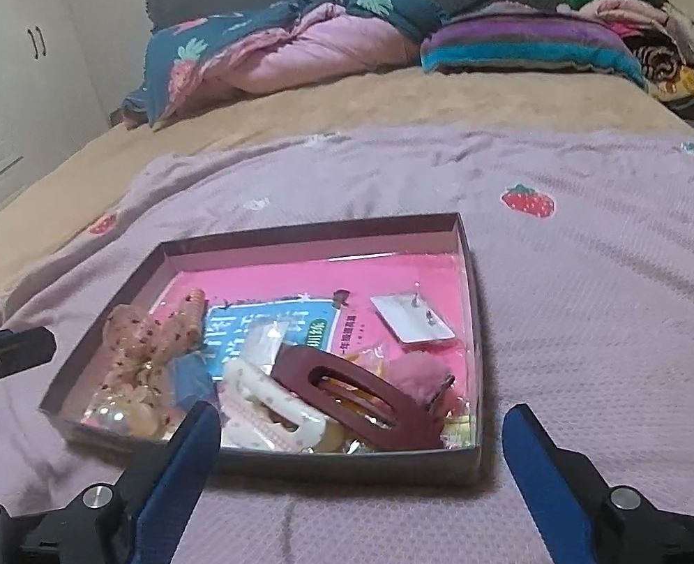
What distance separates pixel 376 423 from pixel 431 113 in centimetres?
66.7

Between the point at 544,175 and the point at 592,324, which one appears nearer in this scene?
the point at 592,324

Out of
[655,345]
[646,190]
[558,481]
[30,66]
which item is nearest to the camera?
[558,481]

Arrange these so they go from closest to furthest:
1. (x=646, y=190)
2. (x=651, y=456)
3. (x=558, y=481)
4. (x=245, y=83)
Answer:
(x=558, y=481), (x=651, y=456), (x=646, y=190), (x=245, y=83)

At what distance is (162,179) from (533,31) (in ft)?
3.21

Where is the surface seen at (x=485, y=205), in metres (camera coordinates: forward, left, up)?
(0.417, -0.141, 0.079)

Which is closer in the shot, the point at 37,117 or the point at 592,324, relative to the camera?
the point at 592,324

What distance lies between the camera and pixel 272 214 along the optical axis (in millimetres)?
481

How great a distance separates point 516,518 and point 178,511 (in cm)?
16.9

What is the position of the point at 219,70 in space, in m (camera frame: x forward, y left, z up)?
(1.164, 0.395, 0.652)

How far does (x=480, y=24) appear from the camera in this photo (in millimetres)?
984

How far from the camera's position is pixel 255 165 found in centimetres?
62.1

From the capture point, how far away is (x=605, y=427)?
199mm

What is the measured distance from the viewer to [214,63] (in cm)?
113.9

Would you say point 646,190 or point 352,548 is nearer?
point 352,548

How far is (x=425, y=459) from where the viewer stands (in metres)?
0.19

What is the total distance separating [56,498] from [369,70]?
131.4 cm

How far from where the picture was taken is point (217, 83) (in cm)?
121.9

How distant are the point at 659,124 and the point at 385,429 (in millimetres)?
752

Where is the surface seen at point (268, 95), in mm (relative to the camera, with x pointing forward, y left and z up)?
(1246, 248, 588)

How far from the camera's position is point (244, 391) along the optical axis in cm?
22.7

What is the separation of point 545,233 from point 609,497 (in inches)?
13.10

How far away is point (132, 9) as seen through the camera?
200.8cm
